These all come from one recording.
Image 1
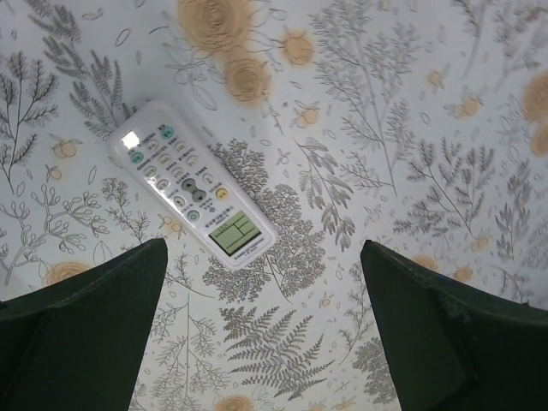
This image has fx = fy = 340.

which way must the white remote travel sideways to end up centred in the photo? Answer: right
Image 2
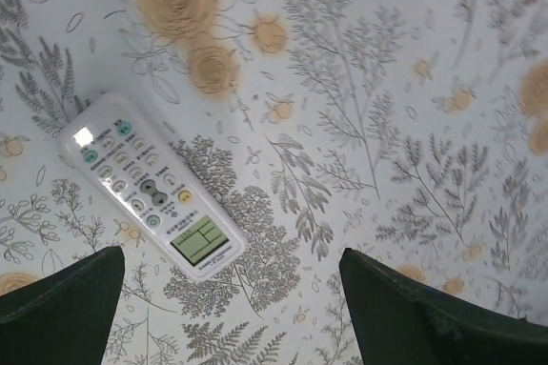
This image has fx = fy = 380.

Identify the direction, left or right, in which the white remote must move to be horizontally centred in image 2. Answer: right
